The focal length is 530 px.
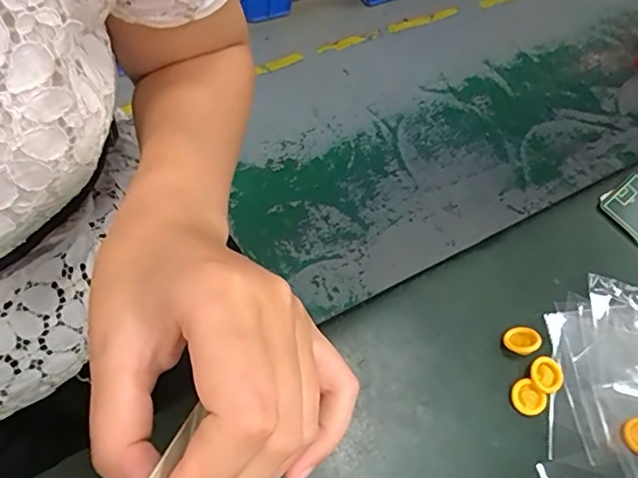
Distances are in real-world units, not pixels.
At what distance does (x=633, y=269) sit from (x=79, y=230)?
383mm

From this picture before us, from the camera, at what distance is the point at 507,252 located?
0.355 meters

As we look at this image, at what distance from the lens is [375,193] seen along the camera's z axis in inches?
51.40

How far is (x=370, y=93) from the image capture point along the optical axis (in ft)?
4.815

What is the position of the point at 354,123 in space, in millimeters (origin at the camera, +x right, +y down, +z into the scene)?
(93, -306, 1400)

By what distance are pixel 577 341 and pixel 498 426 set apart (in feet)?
0.262

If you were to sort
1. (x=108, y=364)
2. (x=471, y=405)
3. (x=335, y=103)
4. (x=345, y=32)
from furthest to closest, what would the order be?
(x=345, y=32) > (x=335, y=103) > (x=471, y=405) > (x=108, y=364)

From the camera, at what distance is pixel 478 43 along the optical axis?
1.699 metres

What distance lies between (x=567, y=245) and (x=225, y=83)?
252 mm

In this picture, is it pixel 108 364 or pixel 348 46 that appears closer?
pixel 108 364

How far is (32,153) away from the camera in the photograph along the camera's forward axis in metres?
0.236

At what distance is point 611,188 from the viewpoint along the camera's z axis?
40.0 cm

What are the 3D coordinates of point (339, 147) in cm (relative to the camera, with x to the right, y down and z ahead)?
(5.3, -23.2, 135.1)

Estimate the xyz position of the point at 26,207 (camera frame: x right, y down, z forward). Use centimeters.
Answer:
(-14.1, -1.5, 25.7)

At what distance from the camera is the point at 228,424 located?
0.143 m

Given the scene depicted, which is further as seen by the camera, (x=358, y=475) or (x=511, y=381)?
(x=511, y=381)

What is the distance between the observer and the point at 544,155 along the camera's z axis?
1.484m

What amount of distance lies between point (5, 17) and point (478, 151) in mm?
1352

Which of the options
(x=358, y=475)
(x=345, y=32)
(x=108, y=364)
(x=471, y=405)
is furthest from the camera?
(x=345, y=32)

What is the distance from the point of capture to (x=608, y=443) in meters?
0.303

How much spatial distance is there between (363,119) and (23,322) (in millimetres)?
1177

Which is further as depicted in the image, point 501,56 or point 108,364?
point 501,56

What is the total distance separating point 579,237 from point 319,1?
1438 millimetres
